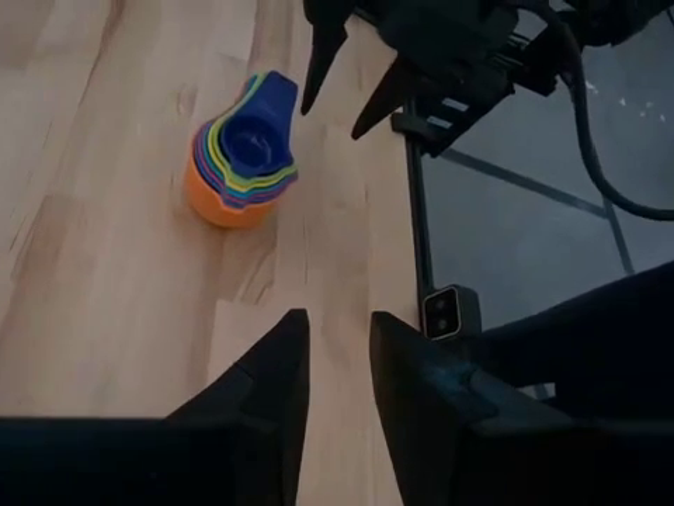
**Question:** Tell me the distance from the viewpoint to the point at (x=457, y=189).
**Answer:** The point at (x=457, y=189) sits about 187.1 centimetres away.

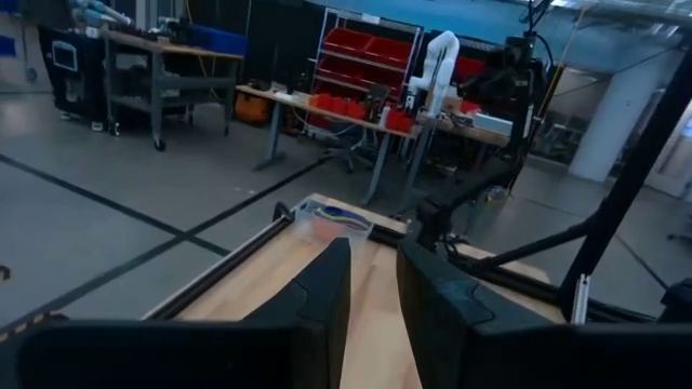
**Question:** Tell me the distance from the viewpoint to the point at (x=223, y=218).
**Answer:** The point at (x=223, y=218) sits about 264.2 centimetres away.

